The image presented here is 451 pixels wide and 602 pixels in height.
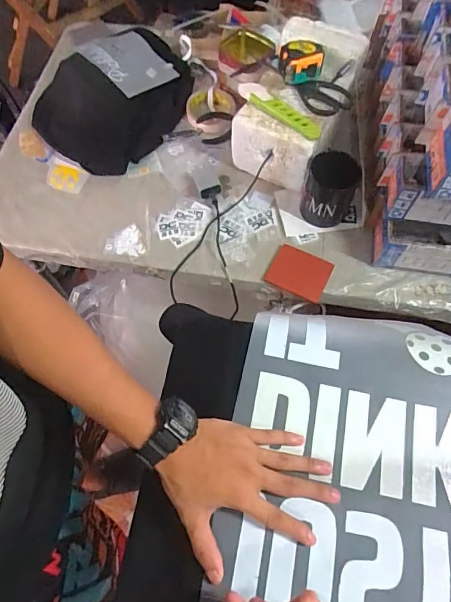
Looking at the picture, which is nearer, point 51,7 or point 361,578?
point 361,578

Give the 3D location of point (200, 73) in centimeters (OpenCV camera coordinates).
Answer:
(-5.3, -48.6, 91.0)

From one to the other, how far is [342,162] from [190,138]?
1.021 ft

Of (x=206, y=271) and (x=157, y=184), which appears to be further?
(x=157, y=184)

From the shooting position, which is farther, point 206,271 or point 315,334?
point 206,271

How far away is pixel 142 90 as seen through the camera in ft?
2.75

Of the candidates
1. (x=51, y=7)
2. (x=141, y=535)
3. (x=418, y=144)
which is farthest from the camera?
(x=51, y=7)

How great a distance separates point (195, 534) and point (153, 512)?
861 mm

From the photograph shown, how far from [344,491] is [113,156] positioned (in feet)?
2.38

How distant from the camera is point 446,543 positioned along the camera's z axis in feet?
1.34

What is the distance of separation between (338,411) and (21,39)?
2026 millimetres

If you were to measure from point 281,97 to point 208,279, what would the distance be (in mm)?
331

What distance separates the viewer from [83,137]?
84.9cm

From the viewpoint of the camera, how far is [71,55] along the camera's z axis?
2.891 ft

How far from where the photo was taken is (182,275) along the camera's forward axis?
703 mm

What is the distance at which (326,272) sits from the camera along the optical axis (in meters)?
0.68

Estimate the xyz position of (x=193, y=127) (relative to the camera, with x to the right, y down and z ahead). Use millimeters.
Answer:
(-63, -339, 829)

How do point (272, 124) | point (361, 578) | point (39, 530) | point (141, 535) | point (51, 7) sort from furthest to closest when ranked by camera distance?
point (51, 7) → point (141, 535) → point (272, 124) → point (39, 530) → point (361, 578)

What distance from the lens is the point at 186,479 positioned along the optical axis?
0.40 meters

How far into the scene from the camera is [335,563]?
0.41 metres

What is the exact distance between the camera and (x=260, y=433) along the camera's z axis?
1.453ft

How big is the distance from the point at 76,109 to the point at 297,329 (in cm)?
67.1

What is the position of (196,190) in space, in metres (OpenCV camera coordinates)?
(-0.052, -0.198, 0.759)
